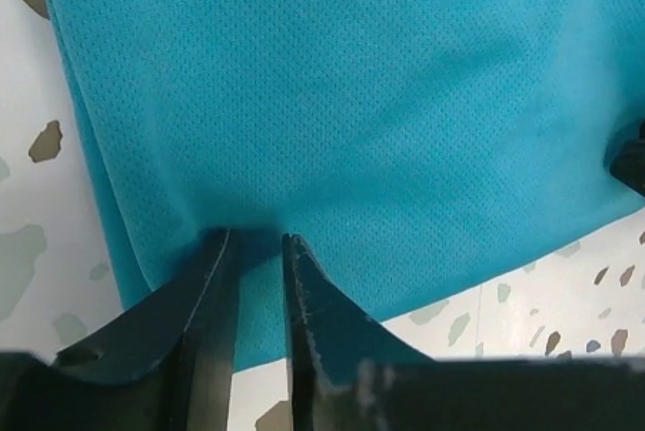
Compared with the jaws, the teal cloth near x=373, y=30 is off to the right.
In the gripper's forward direction, the gap from the tips to the teal cloth measures four centimetres.
